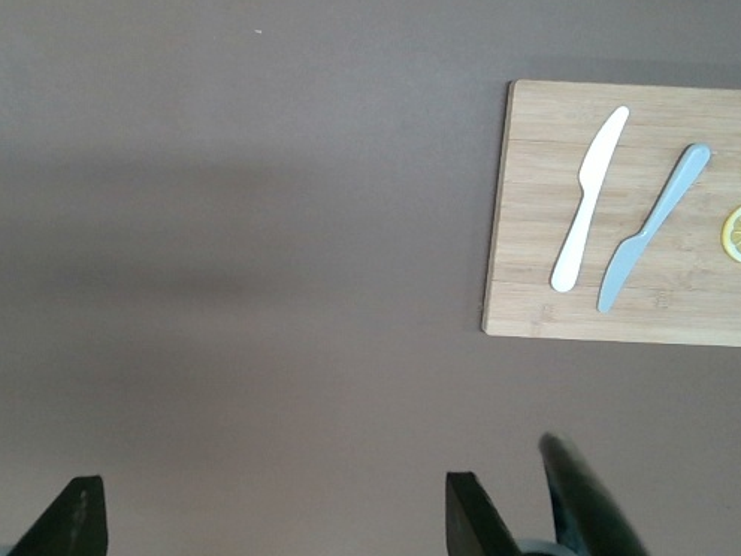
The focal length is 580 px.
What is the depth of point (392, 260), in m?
0.558
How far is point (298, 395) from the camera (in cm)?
59.0
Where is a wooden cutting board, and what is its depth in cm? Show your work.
Location: (686, 295)
Edges: (634, 341), (645, 87)
Size in pixels = √((645 - 634)² + (341 - 87)²) = 254 px
Physical size ≈ 23.8 cm
Depth = focal length · physical size / size in pixels = 580 · 23.8 / 254 = 54.3 cm
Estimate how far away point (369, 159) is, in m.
0.536
